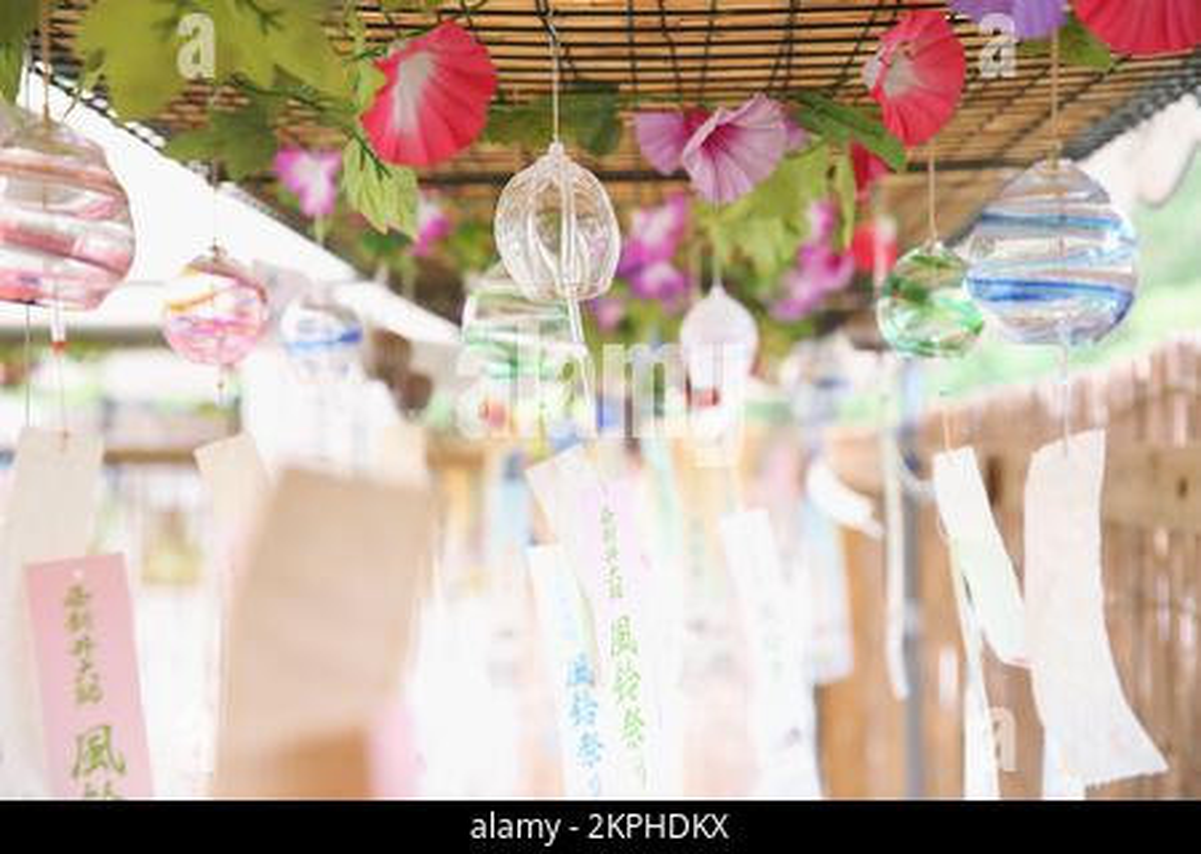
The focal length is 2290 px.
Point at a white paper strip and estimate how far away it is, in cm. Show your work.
Position in the image: (1076, 617)
Edges: (1052, 444), (1098, 783)
Size in pixels = sqrt((1098 - 1052)**2 + (783 - 444)**2) = 342 px
Physical size ~ 17.3 cm
Distance = focal length * physical size / size in pixels = 2290 * 17.3 / 342 = 115.8 cm
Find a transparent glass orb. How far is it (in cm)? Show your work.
Position in the image: (1052, 257)
Edges: (1042, 161), (1063, 342)
Size in pixels = sqrt((1063 - 1042)**2 + (342 - 161)**2) = 182 px
Physical size ~ 8.9 cm
Distance = focal length * physical size / size in pixels = 2290 * 8.9 / 182 = 112.0 cm
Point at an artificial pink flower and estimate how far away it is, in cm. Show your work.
Position in the image: (431, 97)
Edges: (388, 161), (471, 36)
Size in pixels = sqrt((471 - 388)**2 + (161 - 36)**2) = 150 px
Physical size ~ 6.8 cm
Distance = focal length * physical size / size in pixels = 2290 * 6.8 / 150 = 103.8 cm
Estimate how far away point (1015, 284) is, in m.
1.123
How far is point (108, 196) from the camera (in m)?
1.043
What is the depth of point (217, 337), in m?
1.298
